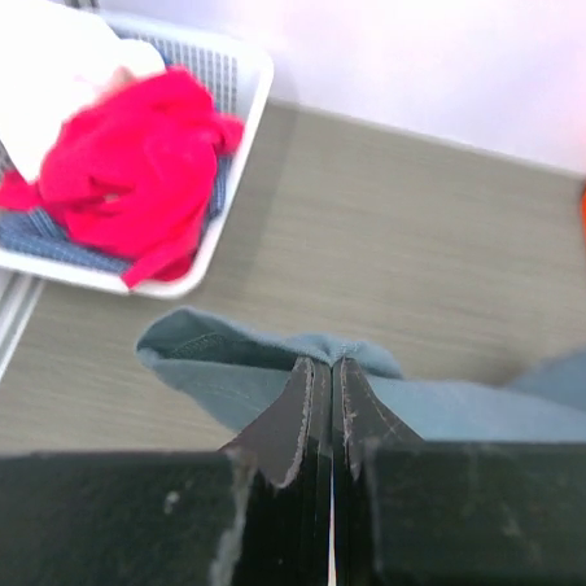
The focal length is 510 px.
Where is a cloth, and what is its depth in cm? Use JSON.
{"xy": [128, 170], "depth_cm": 47.5}
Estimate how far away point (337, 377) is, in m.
0.120
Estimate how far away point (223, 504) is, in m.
0.032
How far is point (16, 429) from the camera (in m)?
0.502
